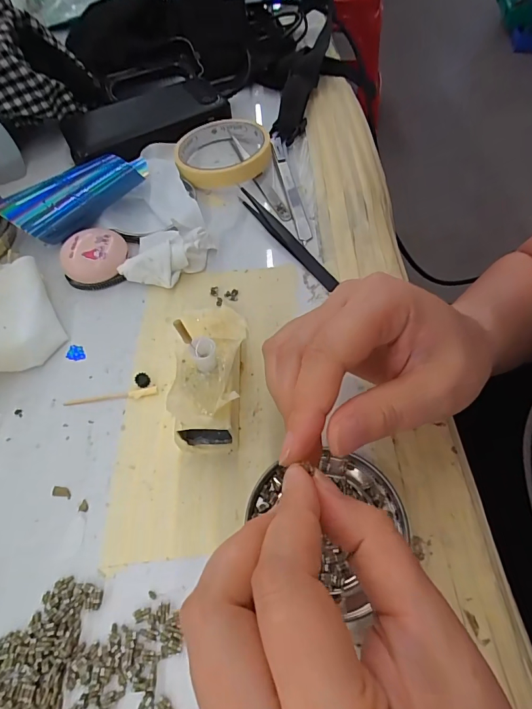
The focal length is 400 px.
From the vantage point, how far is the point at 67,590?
197 millimetres

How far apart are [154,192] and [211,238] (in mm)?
72

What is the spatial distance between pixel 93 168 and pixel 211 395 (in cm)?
21.4

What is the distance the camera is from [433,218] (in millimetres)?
1536

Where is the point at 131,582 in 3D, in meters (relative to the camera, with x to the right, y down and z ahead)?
(-0.067, 0.114, 0.201)

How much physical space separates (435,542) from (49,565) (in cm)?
19.8

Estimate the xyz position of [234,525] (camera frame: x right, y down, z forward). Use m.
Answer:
(-0.017, 0.091, 0.213)

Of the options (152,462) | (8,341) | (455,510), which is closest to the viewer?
(455,510)

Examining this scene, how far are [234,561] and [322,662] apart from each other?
0.036m

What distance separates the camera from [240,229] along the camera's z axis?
335 mm

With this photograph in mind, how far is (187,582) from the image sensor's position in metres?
0.201

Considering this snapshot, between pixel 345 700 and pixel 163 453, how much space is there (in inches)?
6.55

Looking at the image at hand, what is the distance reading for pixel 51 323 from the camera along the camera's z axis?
280 millimetres

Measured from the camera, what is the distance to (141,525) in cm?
21.5

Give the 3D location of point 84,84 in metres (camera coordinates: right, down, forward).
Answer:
(-0.188, -0.280, 0.414)

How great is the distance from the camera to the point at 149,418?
247 millimetres

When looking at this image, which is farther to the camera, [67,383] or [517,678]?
[67,383]

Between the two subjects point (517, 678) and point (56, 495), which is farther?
point (56, 495)

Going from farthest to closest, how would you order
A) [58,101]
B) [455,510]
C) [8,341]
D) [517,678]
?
[58,101] → [8,341] → [455,510] → [517,678]

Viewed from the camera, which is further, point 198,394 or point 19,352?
point 19,352

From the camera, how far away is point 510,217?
5.106 feet

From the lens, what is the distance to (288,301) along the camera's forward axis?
0.288 m

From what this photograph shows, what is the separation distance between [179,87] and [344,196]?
233 millimetres
